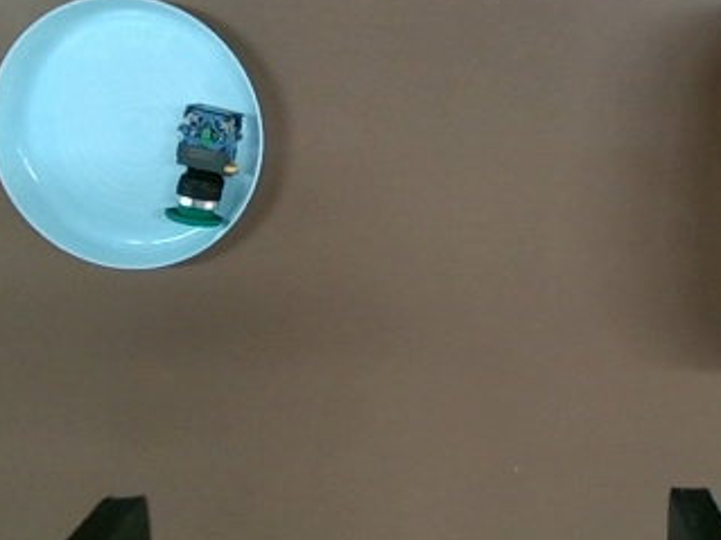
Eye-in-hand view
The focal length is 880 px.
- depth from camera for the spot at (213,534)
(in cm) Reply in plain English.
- The spot at (213,534) is at a depth of 69.3 cm.
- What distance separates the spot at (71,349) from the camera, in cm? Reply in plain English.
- Looking through the camera, the spot at (71,349) is about 66.7 cm away.
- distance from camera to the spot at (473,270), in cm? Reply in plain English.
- Relative to the camera, the spot at (473,270) sits at a depth of 60.9 cm.
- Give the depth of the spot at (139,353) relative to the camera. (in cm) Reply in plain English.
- Relative to the camera, the spot at (139,353) sits at a depth of 66.1 cm.
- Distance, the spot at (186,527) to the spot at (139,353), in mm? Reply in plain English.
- From the spot at (186,527) to the spot at (139,353) it is 139 mm.
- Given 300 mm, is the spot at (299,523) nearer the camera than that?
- No
